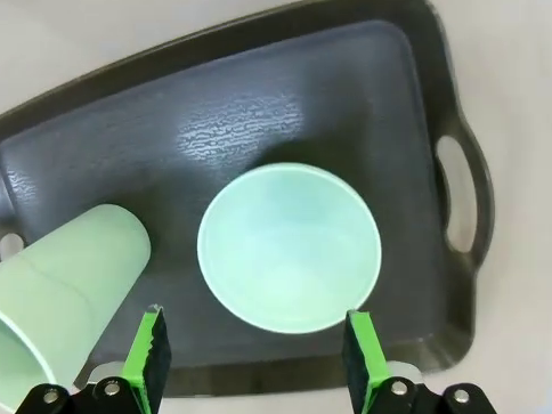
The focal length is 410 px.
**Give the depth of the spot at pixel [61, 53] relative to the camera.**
27.8cm.

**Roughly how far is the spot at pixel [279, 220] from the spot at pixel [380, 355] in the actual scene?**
17.6cm.

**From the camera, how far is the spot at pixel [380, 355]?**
11.5cm.

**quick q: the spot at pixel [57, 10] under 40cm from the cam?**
Yes.

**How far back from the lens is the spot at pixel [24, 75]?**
28.7cm.

